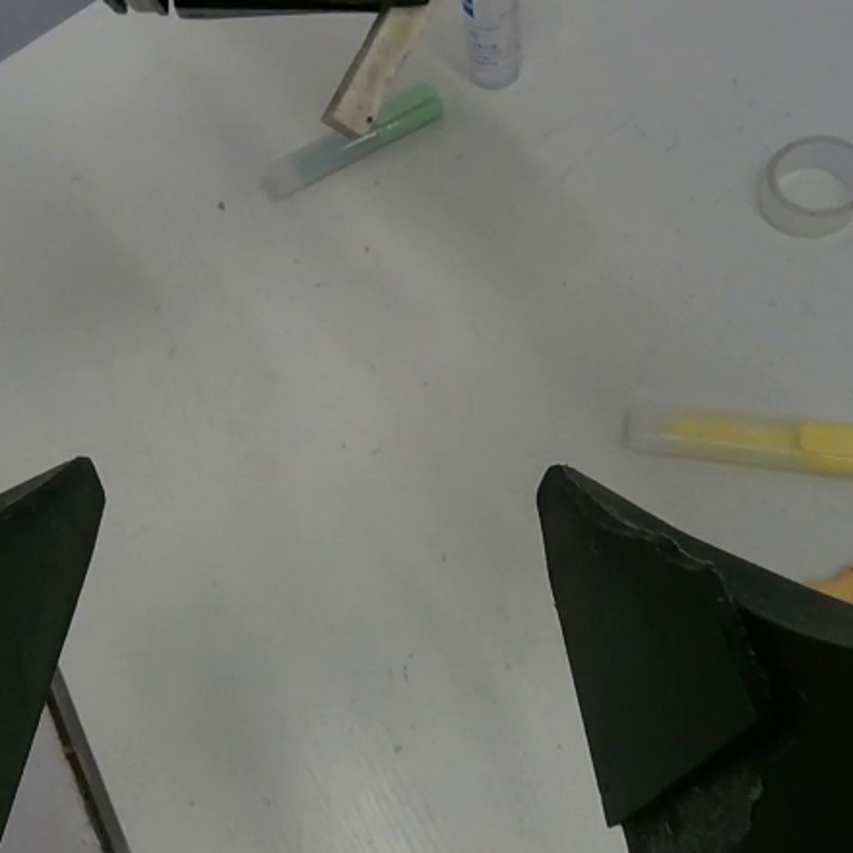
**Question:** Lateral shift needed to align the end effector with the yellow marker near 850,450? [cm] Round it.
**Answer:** Right: 23 cm.

